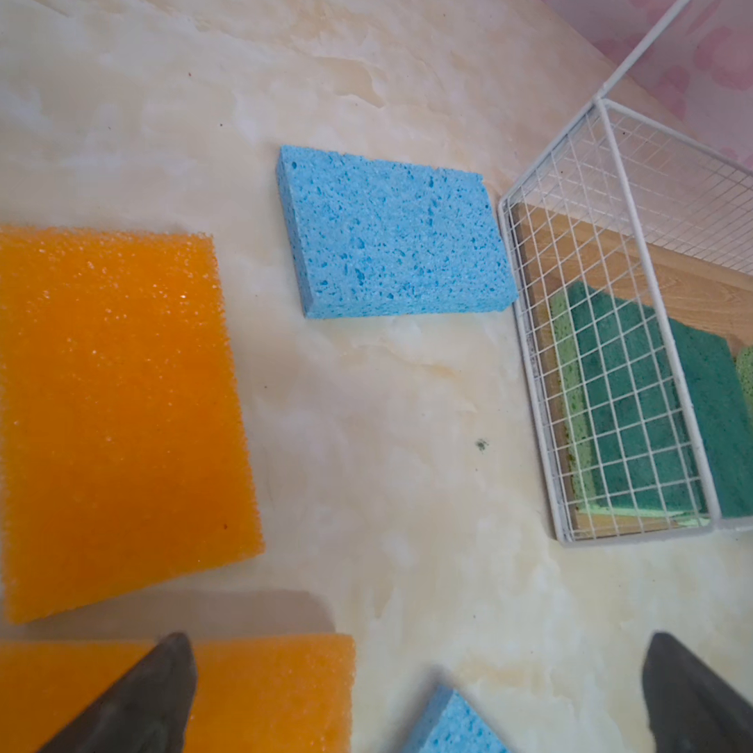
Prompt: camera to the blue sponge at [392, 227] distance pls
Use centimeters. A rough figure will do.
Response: 23 cm

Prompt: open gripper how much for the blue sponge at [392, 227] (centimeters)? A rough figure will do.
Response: 8 cm

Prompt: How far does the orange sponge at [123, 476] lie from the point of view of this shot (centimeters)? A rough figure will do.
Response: 14 cm

